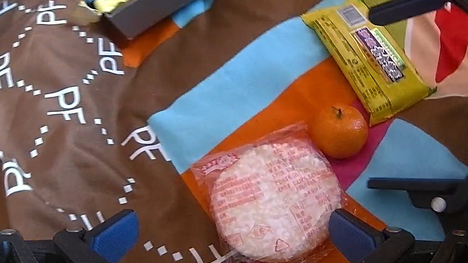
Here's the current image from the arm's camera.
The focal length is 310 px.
(1) If this photo were turned upside down, which would then appear higher in it: the round rice cracker or the yellow snack packet near <383, 76>?
Solution: the round rice cracker
(2) In a mirror-image copy of this photo, is the round rice cracker to the right or left of the yellow snack packet near <383, 76>?
Solution: right
(3) Held up as a printed transparency and seen from its reverse side, which side of the yellow snack packet near <383, 76> would the round rice cracker be on, right or left?
Solution: right
